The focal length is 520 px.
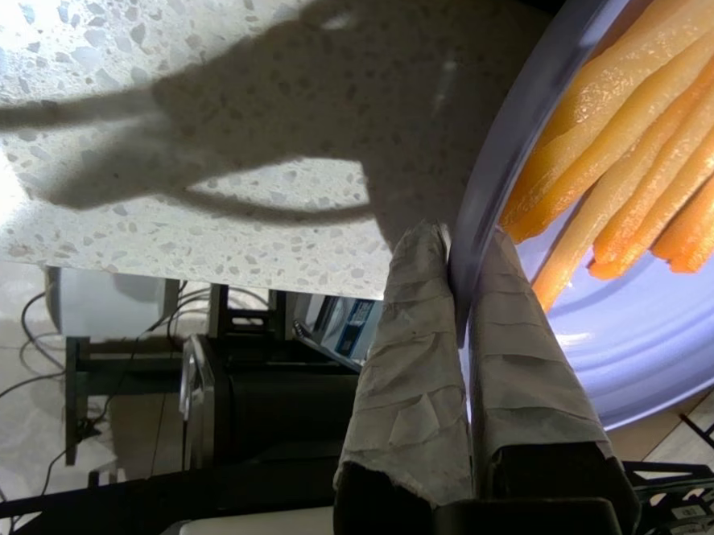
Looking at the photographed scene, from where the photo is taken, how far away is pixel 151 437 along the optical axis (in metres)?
1.404

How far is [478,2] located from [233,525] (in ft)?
1.084

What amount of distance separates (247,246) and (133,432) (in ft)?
4.605

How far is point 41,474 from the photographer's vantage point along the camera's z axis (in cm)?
141.1

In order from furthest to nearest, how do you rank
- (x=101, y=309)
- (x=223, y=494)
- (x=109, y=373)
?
(x=109, y=373) > (x=101, y=309) > (x=223, y=494)

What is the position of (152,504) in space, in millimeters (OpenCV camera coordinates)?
(-129, 150, 341)

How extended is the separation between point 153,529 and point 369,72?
12.35 inches

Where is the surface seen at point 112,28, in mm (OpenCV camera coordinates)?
(-52, -51, 119)

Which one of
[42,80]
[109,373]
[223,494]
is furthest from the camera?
[109,373]

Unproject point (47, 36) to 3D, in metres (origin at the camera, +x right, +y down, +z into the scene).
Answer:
(-0.065, -0.049, 0.117)

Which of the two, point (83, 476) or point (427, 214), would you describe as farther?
point (83, 476)

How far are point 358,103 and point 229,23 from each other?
0.117 feet

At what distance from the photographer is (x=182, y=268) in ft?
0.528

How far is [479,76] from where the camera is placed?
0.463ft

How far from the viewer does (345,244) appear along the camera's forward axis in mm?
168

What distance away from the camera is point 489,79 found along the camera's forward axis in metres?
0.142

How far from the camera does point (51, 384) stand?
125.8 cm

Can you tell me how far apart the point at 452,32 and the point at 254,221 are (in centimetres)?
7.4

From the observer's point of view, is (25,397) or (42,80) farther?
(25,397)

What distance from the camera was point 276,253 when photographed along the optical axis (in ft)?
0.540

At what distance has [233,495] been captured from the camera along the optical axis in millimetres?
356

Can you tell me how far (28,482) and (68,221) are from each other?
1591mm
